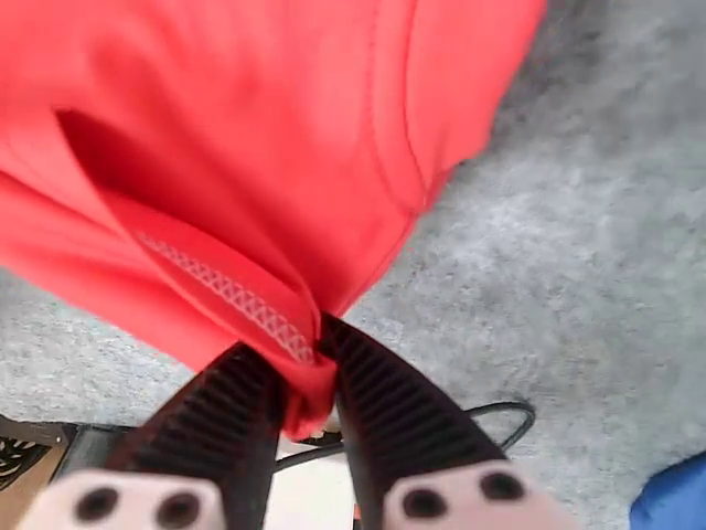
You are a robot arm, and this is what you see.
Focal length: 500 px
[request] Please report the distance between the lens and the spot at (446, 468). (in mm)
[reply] approximately 82 millimetres
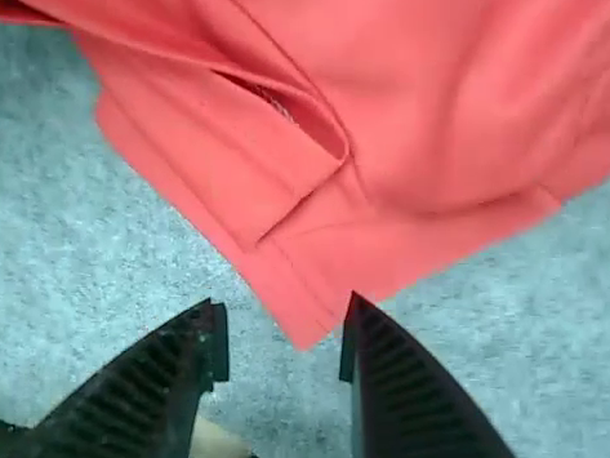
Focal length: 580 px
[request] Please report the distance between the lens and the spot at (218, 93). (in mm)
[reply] approximately 171 millimetres
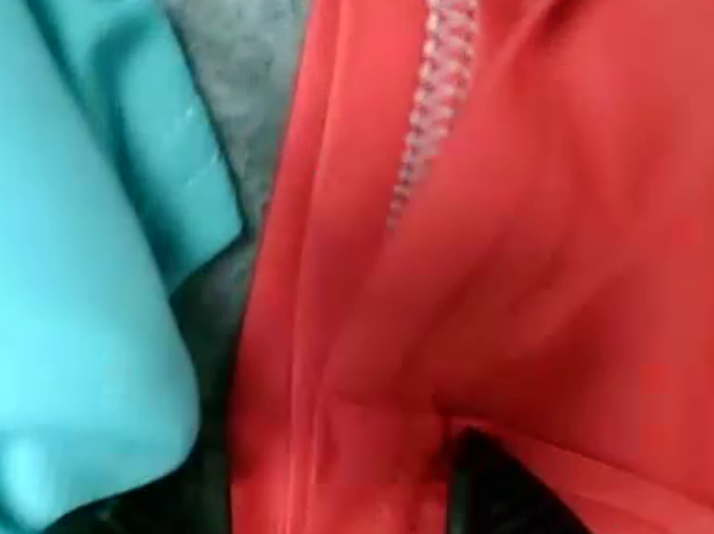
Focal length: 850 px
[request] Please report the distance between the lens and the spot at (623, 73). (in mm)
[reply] approximately 103 millimetres
